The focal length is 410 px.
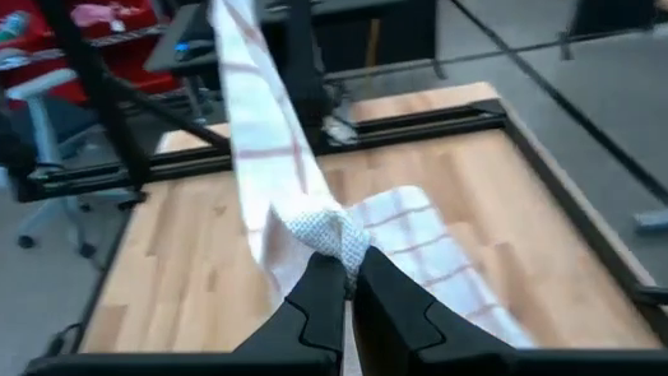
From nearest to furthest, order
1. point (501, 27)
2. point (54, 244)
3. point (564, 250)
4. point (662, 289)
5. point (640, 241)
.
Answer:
point (662, 289)
point (564, 250)
point (640, 241)
point (54, 244)
point (501, 27)

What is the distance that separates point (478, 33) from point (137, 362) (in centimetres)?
365.2

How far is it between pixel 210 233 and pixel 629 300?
2.034 ft

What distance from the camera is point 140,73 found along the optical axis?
229.1cm

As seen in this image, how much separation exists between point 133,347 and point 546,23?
3.629m

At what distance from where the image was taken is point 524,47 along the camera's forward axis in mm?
3019

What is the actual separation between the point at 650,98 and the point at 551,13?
1.344 m

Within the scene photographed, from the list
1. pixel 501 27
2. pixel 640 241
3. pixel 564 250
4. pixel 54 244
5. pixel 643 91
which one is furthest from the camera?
pixel 501 27

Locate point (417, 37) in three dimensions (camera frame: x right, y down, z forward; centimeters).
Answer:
(49.9, -90.6, 253.1)

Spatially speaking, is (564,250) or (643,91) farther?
(643,91)

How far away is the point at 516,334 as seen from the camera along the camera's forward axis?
1.679ft

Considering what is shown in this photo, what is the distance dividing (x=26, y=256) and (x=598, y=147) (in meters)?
2.898

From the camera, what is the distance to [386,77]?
2.915 m

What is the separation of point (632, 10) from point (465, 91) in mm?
2441

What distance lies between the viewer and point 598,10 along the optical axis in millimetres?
2693

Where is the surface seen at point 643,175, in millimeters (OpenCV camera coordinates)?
(1397, -56, 1941)

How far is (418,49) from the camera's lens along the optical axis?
2579mm

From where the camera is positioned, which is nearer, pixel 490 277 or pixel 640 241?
pixel 490 277

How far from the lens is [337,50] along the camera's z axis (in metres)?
2.383

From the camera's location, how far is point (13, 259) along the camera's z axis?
193.5 centimetres

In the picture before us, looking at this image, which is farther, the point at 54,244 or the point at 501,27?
the point at 501,27

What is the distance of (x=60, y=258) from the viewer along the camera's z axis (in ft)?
6.241

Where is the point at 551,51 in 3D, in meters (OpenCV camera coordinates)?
(1.498, -0.941, 2.945)
